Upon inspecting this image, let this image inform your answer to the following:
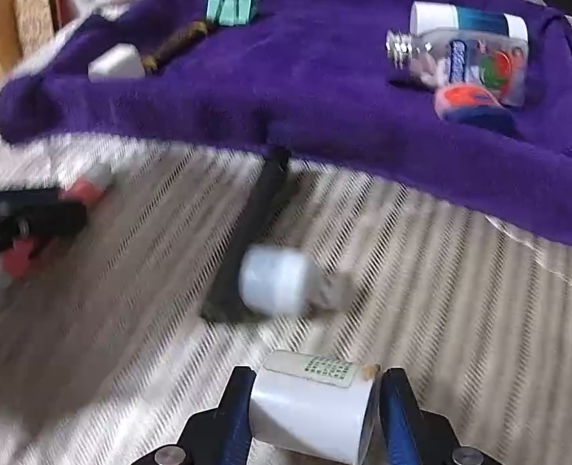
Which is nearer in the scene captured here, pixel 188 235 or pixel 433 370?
pixel 433 370

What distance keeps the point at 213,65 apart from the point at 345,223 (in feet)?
0.536

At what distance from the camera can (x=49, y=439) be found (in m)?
0.126

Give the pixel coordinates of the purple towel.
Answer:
(331, 87)

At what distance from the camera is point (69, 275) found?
17.4 cm

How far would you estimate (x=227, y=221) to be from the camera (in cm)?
18.1

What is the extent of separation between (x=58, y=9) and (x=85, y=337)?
775 mm

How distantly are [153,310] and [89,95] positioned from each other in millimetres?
147

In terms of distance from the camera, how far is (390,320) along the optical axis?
0.466 feet

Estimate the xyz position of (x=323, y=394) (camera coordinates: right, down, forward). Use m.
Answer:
(0.009, 0.039, 0.094)

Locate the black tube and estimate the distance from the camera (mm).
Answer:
[255, 221], 158 mm

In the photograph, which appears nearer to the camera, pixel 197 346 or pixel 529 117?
pixel 197 346

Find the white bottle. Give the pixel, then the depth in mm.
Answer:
[311,415], 93 mm

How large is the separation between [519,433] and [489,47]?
0.624 feet

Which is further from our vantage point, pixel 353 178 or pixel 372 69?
pixel 372 69

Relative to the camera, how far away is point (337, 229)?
0.171 meters

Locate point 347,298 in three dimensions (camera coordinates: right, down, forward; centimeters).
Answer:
(2.3, 2.4, 15.0)

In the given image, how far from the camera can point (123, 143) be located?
23.0 cm

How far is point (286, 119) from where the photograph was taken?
17.7 cm

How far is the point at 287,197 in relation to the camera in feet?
0.605
